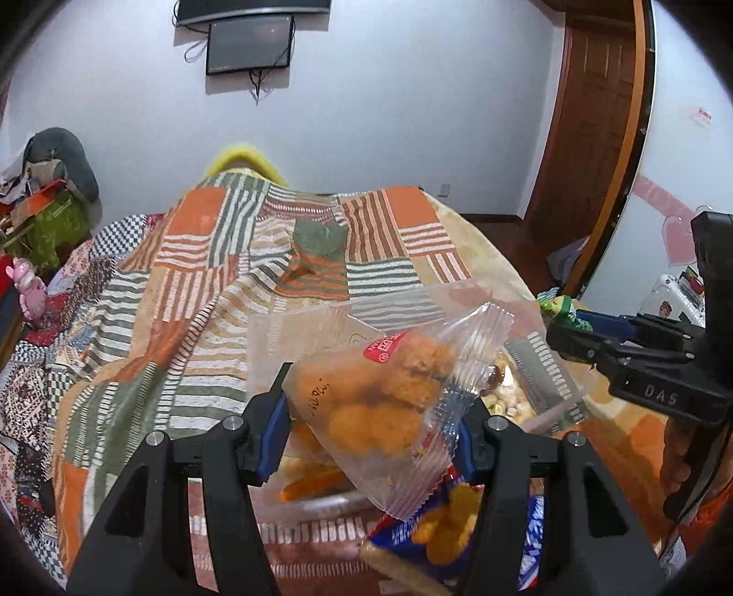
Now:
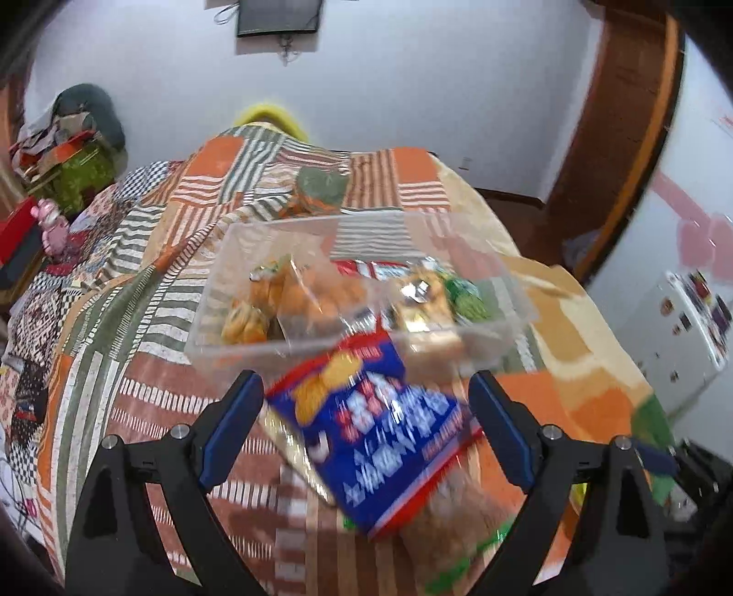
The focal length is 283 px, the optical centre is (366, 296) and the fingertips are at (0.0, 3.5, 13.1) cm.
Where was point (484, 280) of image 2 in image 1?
[522, 341]
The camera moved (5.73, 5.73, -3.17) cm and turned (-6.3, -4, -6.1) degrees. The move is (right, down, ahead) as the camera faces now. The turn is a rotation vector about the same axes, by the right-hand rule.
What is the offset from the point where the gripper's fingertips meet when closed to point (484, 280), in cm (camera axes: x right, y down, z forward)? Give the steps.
In image 1: (522, 341)
Lens distortion: too large to triangulate
Estimated depth: about 26.0 cm
Right of the camera: about 11.6 cm
Down from the camera: about -1.6 cm
Offset = (right, down, depth) - fingertips = (11.6, -1.6, 26.0) - (0.0, 3.5, 13.1) = (11.6, -5.1, 12.9) cm
Between the fingers? no
